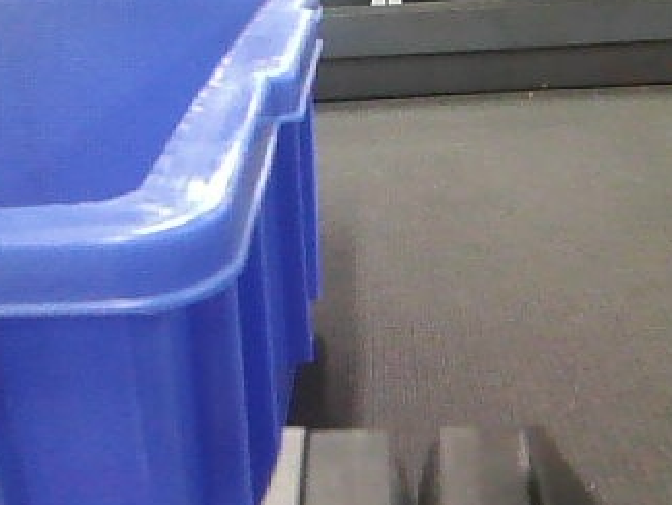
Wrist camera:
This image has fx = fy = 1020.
> Say the depth of the bin seen at (7, 299). Give it in millimeters.
around 176 mm
> Say the depth of the point at (135, 493). Give it in millimeters.
around 208 mm
> Say the depth of the point at (321, 503). Give it in millimeters.
around 99 mm
> Say the depth of the point at (584, 263). Give it in millimeters.
around 570 mm
> Say the depth of the point at (265, 156). Give it in millimeters.
around 248 mm
> Say the depth of the point at (524, 210). Give it in millimeters.
around 660 mm
> The point at (238, 21) — depth? Give it in millimeters.
around 489 mm
